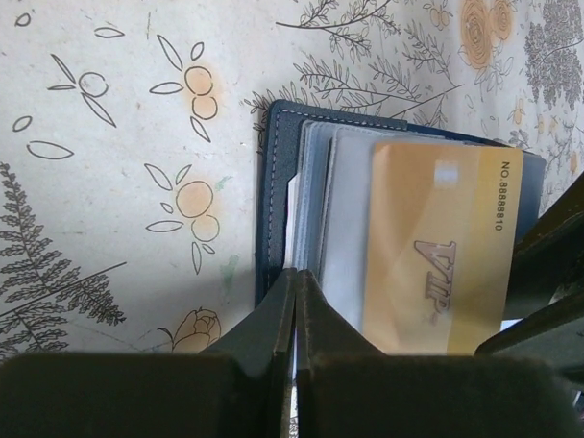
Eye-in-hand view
farther from camera (the surface at column 95, row 334 vs the surface at column 238, row 58): surface at column 238, row 58
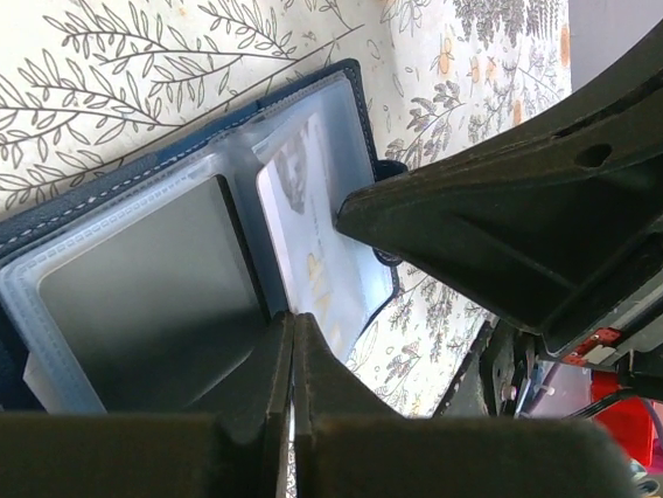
farther from camera (the surface at column 104, row 431 vs the surface at column 574, row 354): surface at column 574, row 354
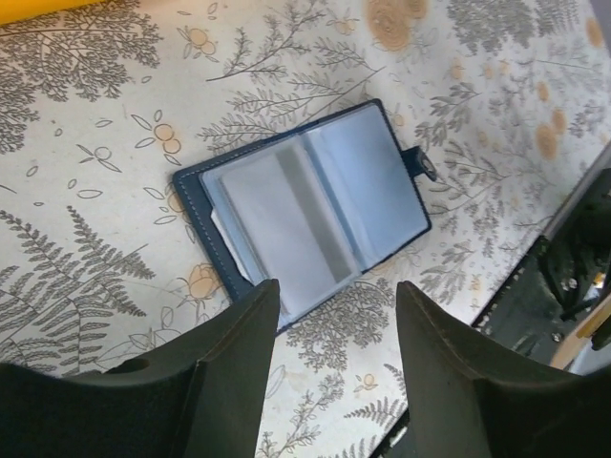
farther from camera (the surface at column 482, row 142 vs the surface at column 140, row 253): surface at column 482, row 142
